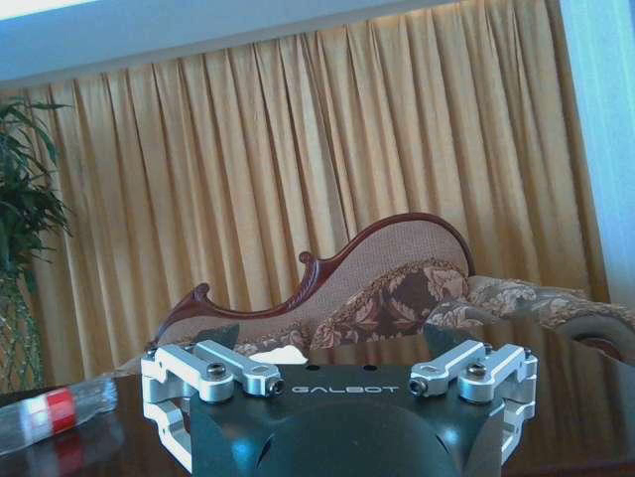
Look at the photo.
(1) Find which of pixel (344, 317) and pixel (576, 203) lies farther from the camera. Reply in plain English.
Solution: Pixel (576, 203) is farther.
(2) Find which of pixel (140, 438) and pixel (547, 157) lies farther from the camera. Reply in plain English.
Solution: Pixel (547, 157) is farther.
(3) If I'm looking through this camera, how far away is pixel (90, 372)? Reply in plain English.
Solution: Maybe 2.51 metres.
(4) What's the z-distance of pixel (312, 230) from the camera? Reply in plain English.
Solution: 2.47 metres.
